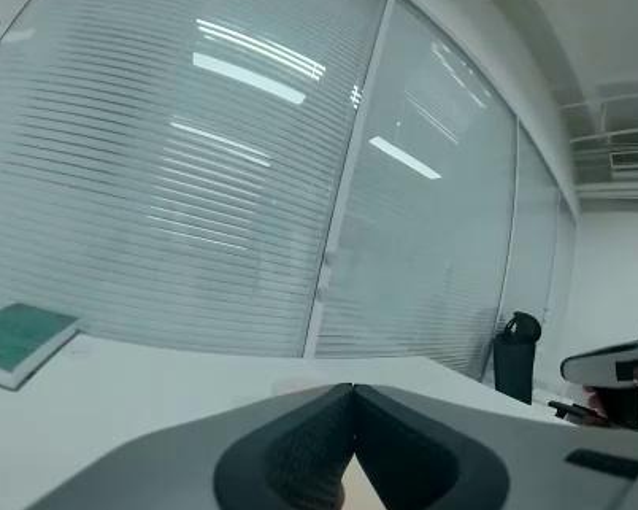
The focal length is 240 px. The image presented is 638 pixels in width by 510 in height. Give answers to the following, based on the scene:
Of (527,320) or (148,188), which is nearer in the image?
(148,188)

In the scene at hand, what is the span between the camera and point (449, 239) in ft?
2.80

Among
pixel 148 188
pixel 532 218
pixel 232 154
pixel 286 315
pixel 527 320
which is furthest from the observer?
pixel 532 218

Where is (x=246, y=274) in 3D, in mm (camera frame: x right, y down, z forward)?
(-174, 45, 573)

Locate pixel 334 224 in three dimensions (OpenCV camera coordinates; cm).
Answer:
(3.9, -8.1, 63.6)

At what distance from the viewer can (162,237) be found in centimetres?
49.1

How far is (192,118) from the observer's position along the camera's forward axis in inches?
19.67

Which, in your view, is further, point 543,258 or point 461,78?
point 543,258

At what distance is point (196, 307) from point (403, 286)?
618 mm

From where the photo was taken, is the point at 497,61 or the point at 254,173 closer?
the point at 254,173

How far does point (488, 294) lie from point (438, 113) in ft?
2.91

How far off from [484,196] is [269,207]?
992 mm

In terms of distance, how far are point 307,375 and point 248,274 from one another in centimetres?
27.9

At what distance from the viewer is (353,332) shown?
0.69 m

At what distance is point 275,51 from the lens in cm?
55.9

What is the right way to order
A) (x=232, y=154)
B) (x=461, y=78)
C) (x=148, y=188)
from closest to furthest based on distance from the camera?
1. (x=148, y=188)
2. (x=232, y=154)
3. (x=461, y=78)

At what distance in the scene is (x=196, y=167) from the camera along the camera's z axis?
1.685 ft

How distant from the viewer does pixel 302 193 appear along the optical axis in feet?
2.03

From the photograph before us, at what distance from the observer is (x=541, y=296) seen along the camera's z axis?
1.43m

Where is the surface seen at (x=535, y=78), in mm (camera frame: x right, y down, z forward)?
(1884, -1668, 1373)

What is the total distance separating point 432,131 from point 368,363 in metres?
0.86

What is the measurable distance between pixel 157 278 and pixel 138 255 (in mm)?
66

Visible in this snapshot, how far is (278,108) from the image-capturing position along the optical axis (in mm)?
579
